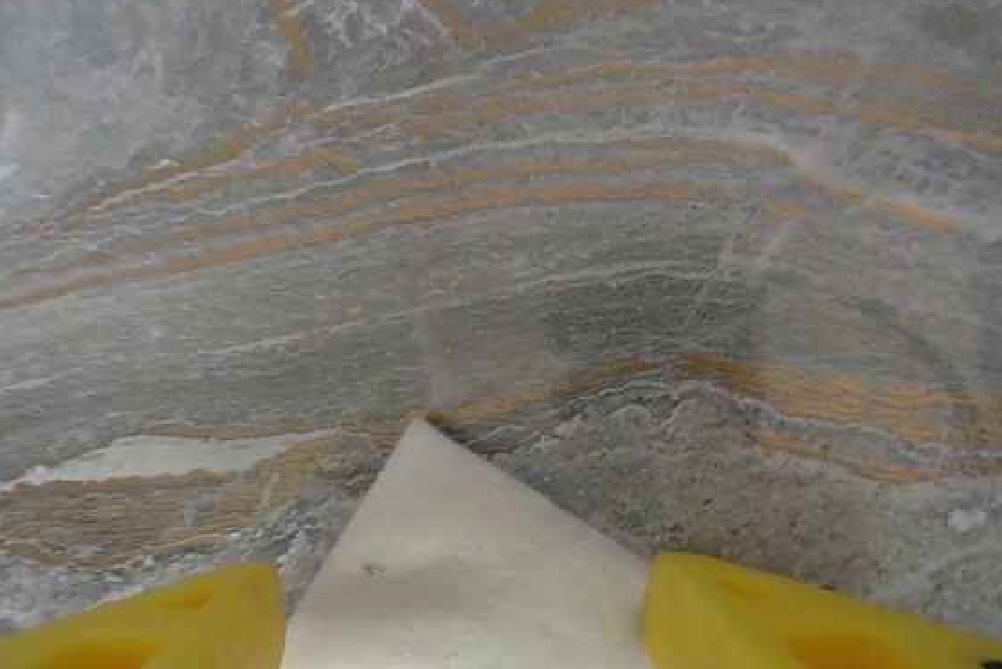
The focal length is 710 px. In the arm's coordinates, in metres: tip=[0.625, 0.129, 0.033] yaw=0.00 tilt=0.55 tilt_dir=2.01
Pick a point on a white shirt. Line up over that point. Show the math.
White shirt: at (458, 614)
Spot straight below the gripper: (478, 578)
Error right in the image ≈ -0.003 m
Error up in the image ≈ -0.005 m
Image right, in the arm's axes = (cos(yaw), sin(yaw)) = (cos(0.00), sin(0.00)) = (1.000, 0.000)
Image up, in the arm's axes = (-sin(yaw), cos(yaw)) = (0.000, 1.000)
Move = error right × image right + error up × image up = -0.003 × (1.000, 0.000) + (-0.005) × (0.000, 1.000) = (-0.003, -0.005) m
Goal = tip + move = (0.625, 0.129) + (-0.003, -0.005) = (0.622, 0.124) m
Length of the move = √((-0.003)² + (-0.005)²) = 0.006 m
Already lined up (within 0.02 m)? 0.006 < 0.02, so yes
